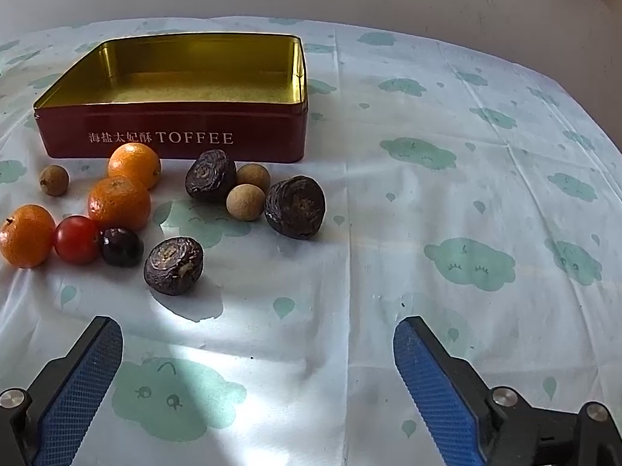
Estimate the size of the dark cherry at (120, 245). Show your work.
Actual size ≈ 2.3 cm
Endpoints: (120, 228), (120, 267)
Apparent size = 267 − 228 = 39 px
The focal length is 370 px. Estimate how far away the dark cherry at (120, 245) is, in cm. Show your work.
Depth = focal length × actual size / apparent size = 370 × 2.3 / 39 = 21.8 cm
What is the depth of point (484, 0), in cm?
56.0
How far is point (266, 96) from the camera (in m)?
0.38
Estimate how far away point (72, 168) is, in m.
0.29
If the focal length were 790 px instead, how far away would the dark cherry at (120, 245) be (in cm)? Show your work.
Depth = focal length × actual size / apparent size = 790 × 2.3 / 39 = 46.6 cm
